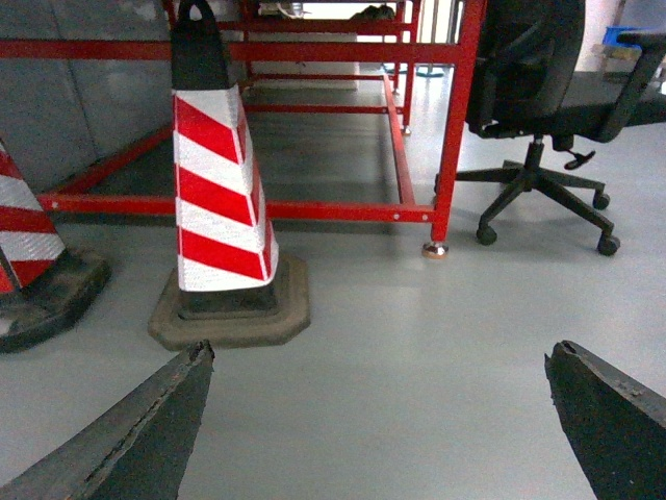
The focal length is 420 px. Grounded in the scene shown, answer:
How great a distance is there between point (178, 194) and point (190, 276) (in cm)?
18.5

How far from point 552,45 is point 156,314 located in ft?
3.921

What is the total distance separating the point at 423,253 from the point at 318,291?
365mm

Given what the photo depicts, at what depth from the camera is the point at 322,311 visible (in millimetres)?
1030

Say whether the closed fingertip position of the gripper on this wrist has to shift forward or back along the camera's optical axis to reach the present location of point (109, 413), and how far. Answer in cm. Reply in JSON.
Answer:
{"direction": "back", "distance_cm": 2.4}

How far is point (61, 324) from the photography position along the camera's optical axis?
94.7 cm

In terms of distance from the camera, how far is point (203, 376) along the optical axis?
0.326 ft

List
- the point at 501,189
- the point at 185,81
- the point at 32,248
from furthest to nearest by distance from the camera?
the point at 501,189 > the point at 32,248 > the point at 185,81

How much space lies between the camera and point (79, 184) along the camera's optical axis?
139.6 centimetres

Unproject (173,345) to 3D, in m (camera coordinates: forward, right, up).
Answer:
(0.900, -0.361, -0.188)

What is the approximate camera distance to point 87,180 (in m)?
1.432

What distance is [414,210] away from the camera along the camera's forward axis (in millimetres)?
1191

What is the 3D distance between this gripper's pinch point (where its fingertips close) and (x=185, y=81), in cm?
79.7

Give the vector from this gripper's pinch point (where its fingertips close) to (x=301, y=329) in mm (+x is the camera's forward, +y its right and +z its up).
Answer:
(862, -97, -141)

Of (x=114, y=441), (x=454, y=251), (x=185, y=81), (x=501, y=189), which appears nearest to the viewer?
(x=114, y=441)

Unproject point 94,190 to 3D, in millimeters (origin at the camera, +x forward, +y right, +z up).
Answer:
(1650, -978, 275)

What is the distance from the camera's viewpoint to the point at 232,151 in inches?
32.09

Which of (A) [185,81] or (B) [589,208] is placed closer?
(A) [185,81]

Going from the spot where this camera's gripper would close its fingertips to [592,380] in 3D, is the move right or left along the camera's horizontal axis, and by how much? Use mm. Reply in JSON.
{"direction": "right", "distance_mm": 41}

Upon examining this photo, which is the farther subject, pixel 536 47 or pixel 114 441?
pixel 536 47

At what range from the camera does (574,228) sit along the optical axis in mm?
1411

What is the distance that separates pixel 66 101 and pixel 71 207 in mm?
523

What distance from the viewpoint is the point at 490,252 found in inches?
50.31

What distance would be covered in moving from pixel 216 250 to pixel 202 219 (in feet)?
0.245

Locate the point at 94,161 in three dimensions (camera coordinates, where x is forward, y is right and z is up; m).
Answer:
(1.671, -0.991, 0.392)

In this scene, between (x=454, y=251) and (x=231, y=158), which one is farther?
(x=454, y=251)

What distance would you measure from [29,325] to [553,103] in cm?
136.2
